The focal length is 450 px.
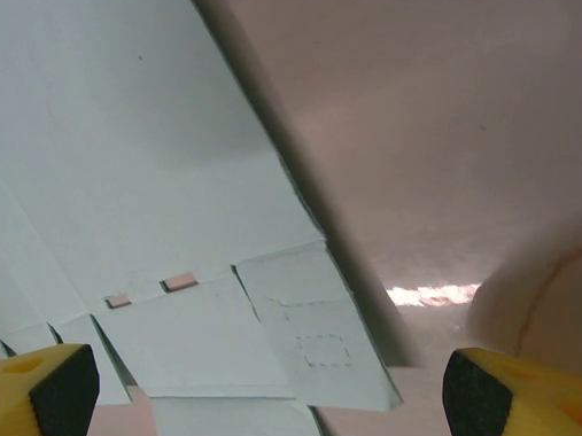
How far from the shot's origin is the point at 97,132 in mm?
137

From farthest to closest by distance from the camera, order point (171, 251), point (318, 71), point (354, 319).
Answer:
point (171, 251), point (354, 319), point (318, 71)

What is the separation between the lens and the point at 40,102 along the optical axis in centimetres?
14.6

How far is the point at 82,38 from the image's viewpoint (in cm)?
12.2

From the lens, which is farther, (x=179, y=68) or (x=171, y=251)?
(x=171, y=251)

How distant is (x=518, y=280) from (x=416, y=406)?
4.9 cm

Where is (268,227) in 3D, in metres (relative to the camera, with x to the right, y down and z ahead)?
(-0.006, 0.002, 0.118)

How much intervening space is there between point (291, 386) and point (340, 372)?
0.02 m

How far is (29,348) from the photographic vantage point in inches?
10.68

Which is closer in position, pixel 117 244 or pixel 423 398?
pixel 423 398

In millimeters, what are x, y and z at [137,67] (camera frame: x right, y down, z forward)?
(-41, -40, 116)

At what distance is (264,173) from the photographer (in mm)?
110

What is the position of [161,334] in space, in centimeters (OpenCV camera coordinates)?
(-5.0, 4.5, 17.3)

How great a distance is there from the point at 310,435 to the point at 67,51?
5.62 inches

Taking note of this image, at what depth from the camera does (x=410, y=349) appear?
0.367 ft

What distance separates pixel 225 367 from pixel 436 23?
0.13m

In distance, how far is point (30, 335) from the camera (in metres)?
0.26

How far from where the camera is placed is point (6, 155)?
176mm

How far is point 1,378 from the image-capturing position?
7.2cm

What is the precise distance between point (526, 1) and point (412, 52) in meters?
0.02

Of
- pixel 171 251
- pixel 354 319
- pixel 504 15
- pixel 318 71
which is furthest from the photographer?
pixel 171 251

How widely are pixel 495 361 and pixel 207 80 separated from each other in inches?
3.34

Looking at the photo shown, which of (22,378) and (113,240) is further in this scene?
(113,240)
